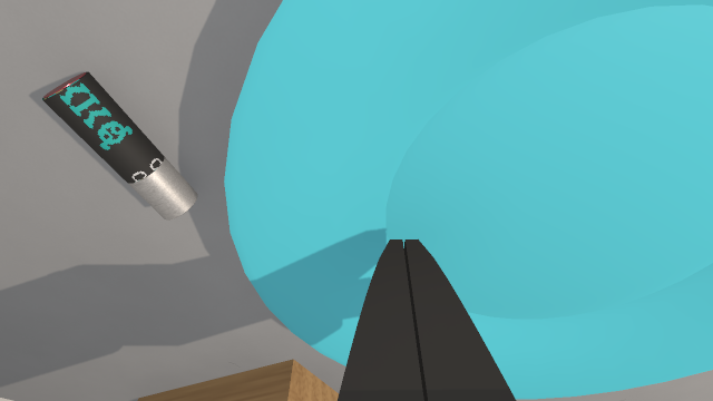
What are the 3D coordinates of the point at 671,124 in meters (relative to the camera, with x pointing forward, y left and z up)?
(0.116, -0.097, 0.023)

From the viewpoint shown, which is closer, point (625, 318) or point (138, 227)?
point (138, 227)

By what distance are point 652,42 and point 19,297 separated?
27.9 cm

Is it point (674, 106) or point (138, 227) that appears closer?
point (674, 106)

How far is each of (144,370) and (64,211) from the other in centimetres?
14.0

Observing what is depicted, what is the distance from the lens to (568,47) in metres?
0.102

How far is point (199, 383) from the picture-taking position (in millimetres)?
251

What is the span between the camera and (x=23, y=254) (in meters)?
0.168

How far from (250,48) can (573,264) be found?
15.1 centimetres

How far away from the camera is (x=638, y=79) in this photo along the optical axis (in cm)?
10.7

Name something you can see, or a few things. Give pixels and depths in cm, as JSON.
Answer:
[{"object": "plate", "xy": [490, 176], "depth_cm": 13.1}, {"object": "battery", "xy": [121, 144], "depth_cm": 11.4}]

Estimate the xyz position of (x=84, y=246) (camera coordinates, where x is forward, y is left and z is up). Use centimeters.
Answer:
(16.4, 11.8, -2.0)

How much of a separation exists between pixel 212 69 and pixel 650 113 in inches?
5.18

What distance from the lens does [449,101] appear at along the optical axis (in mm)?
113

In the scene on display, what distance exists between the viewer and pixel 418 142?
0.122m

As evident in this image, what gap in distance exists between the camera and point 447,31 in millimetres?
94

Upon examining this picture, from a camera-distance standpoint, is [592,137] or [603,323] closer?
[592,137]

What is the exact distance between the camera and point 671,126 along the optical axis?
11.7 centimetres
